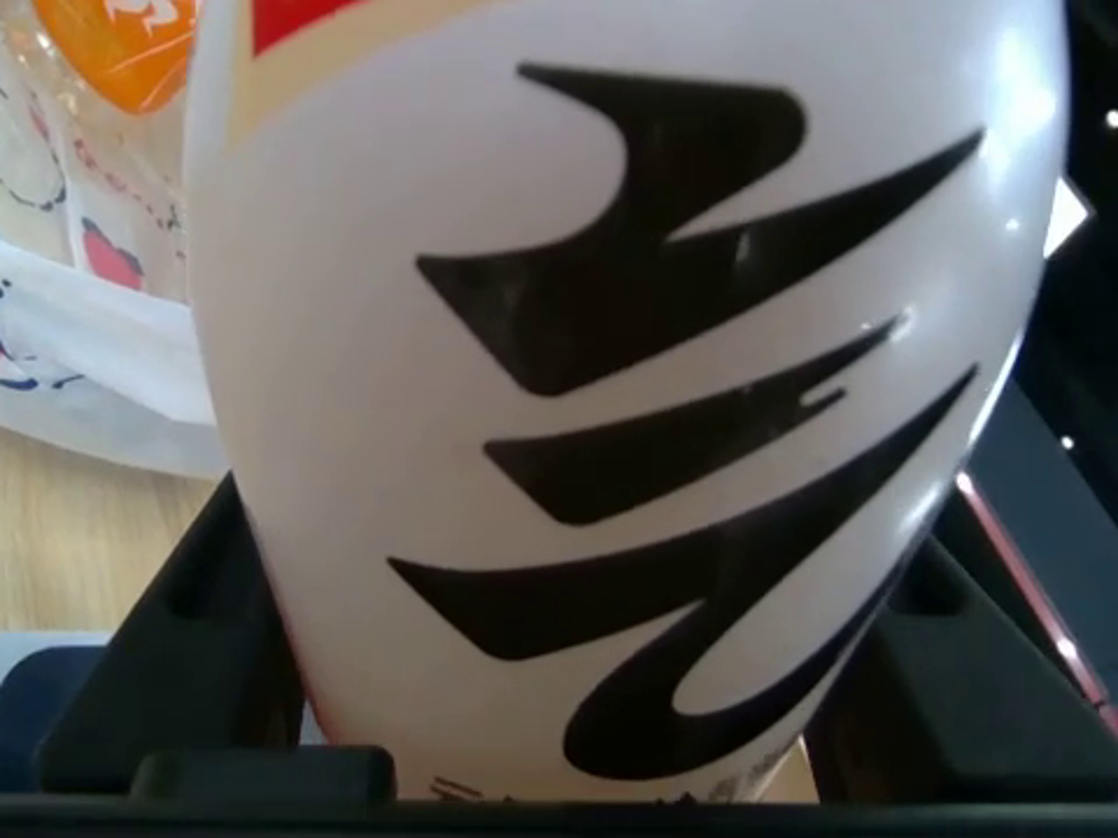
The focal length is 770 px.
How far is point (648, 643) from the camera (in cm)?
6.5
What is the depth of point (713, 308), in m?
0.05
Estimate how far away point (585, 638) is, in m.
0.07
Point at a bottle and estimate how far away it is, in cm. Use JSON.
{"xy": [637, 399], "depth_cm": 5.4}
